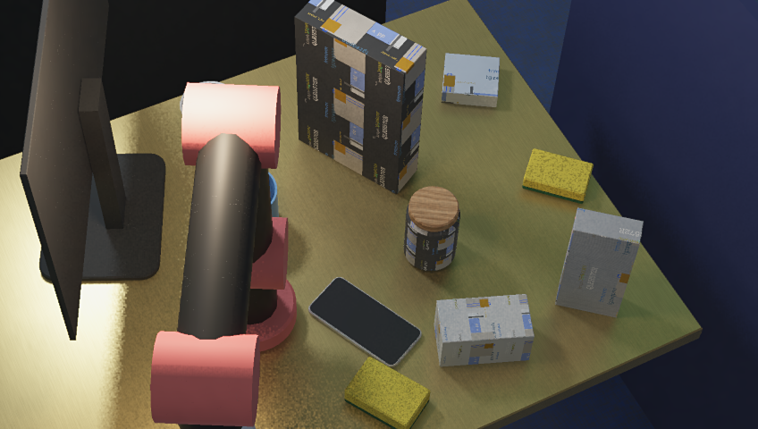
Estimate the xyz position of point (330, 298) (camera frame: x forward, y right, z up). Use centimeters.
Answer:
(200.3, -6.8, -11.7)

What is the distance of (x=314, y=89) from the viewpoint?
2046 mm

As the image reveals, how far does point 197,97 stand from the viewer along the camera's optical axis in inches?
62.15

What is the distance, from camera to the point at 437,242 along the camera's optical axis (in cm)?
197.7

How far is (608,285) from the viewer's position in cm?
194.6

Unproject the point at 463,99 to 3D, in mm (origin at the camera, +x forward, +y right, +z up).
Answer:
(2208, 130, 177)

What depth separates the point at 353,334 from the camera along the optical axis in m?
1.97

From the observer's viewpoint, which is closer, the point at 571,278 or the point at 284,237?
the point at 284,237

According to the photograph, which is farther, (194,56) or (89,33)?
(194,56)

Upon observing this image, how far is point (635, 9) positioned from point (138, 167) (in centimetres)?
84.4

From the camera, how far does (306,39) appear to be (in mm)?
1968

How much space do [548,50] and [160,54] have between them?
3.920 feet

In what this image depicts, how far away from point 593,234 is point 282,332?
0.44 metres

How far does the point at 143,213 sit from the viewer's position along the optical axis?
6.807ft

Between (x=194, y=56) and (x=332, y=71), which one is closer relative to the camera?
(x=332, y=71)

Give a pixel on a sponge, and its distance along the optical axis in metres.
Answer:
(387, 395), 1.894 metres

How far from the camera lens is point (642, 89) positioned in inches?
94.79

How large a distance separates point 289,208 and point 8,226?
1.332 ft
